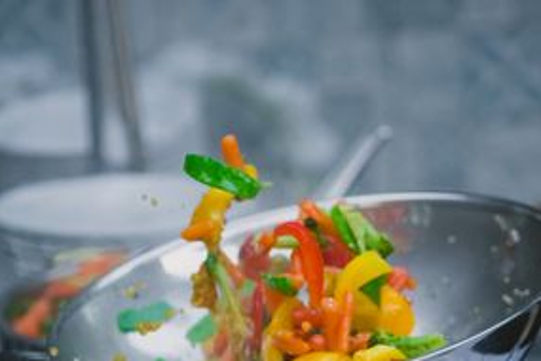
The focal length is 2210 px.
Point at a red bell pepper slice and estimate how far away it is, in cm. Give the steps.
Location: (306, 259)
Edges: (293, 223), (321, 301)
Size in the image = sqrt((321 - 293)^2 + (301 - 223)^2) = 83 px
Actual size: about 5.6 cm
Distance = focal length * actual size / size in the image = 2210 * 5.6 / 83 = 149.1 cm
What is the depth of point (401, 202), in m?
1.640
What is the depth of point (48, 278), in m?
2.010
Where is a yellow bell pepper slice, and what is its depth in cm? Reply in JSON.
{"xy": [272, 348], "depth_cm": 147.0}
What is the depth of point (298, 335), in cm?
146.5
